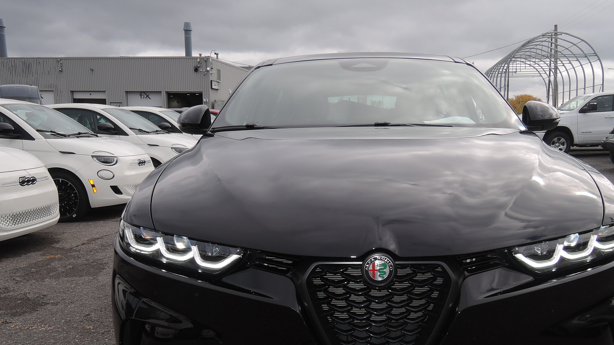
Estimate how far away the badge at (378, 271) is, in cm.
136.3
